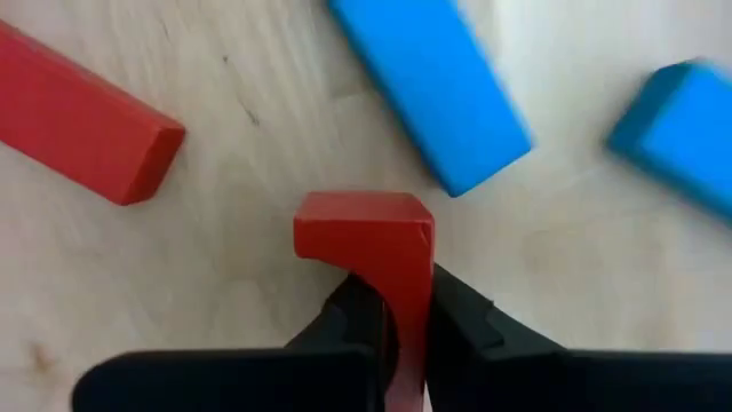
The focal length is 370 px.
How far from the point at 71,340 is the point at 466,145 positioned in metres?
0.143

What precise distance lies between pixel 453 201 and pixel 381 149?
0.088 ft

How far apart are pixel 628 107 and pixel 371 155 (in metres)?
0.076

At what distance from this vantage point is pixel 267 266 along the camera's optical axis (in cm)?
11.8

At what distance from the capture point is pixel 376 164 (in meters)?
0.111

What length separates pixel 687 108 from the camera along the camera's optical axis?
3.67 inches

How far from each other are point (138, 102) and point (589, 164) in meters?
0.133

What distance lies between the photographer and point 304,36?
10.4 cm

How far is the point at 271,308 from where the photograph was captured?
4.78 inches

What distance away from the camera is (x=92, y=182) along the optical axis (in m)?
0.099

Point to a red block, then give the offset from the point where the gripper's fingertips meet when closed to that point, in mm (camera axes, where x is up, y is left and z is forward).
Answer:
(378, 246), offset (11, 8, -33)

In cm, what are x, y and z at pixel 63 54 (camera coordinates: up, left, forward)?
(4.4, 8.8, 10.5)

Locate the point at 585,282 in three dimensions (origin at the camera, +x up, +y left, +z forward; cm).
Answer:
(-2.4, -7.0, 11.9)

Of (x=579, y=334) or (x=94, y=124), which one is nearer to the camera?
(x=94, y=124)

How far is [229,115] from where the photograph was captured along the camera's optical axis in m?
0.109

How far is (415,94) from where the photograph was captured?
93 mm

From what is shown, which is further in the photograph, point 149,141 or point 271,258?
point 271,258

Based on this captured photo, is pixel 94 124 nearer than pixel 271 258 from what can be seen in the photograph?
Yes
